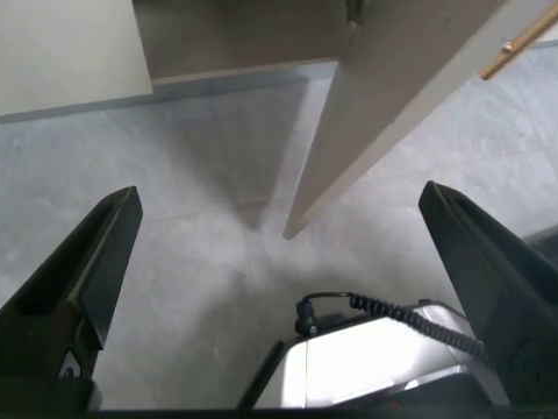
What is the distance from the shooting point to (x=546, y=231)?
0.89m

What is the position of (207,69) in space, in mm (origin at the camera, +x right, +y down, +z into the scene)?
(-127, -247, 660)

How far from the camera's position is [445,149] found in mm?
892

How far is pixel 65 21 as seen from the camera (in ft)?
1.47

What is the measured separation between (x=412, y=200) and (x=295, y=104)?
0.33m

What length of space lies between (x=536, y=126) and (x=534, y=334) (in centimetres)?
107.5

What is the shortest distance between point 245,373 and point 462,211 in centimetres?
66.3

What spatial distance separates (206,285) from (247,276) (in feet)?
0.26

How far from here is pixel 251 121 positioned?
799 mm

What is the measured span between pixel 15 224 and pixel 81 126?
221 mm

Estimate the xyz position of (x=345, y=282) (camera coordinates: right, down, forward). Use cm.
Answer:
(13.2, 14.6, 76.9)

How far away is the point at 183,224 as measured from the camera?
28.65 inches

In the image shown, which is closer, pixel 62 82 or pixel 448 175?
pixel 62 82

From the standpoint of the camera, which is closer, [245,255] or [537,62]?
[245,255]

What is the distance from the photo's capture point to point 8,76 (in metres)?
0.50

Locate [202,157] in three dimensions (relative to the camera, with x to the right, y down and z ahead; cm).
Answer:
(-15.6, -10.5, 76.0)

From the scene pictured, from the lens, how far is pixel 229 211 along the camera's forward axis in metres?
0.75

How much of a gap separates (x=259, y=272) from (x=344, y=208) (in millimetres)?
225

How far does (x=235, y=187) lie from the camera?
763 millimetres

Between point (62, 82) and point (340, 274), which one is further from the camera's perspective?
point (340, 274)

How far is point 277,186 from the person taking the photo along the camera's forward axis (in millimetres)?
783
